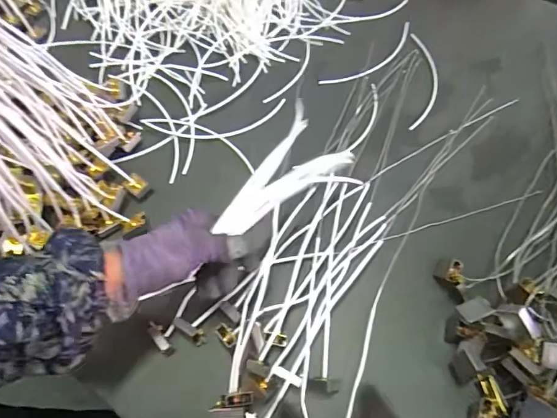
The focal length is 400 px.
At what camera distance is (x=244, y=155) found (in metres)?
0.61

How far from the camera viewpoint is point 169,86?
67.8cm

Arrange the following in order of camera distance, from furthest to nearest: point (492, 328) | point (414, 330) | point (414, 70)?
point (414, 70), point (414, 330), point (492, 328)

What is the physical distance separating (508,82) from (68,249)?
0.68 m

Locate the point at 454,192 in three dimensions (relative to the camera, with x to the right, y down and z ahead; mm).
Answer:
(252, -23, 556)

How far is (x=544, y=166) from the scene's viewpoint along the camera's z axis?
1.823 feet

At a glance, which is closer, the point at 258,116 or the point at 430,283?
the point at 430,283

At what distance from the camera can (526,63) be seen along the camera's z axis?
2.154 ft

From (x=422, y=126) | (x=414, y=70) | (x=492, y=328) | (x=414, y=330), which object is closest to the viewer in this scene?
(x=492, y=328)

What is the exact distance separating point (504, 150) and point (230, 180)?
41.8 centimetres

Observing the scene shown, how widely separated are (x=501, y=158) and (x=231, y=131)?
1.348ft

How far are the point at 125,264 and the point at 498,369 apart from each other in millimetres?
408

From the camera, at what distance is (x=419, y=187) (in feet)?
1.80

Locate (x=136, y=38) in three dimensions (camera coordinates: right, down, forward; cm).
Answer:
(-25.3, -30.5, 72.0)

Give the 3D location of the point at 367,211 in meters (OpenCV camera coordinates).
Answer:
(0.123, 0.003, 0.539)

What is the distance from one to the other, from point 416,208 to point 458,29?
0.39 meters

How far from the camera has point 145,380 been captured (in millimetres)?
670

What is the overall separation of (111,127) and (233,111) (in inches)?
7.18

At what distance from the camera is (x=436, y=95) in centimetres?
64.2

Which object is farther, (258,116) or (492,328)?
(258,116)

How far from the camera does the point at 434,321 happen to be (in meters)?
0.48

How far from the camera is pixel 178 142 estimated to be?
2.033ft

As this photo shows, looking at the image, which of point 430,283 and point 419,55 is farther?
point 419,55
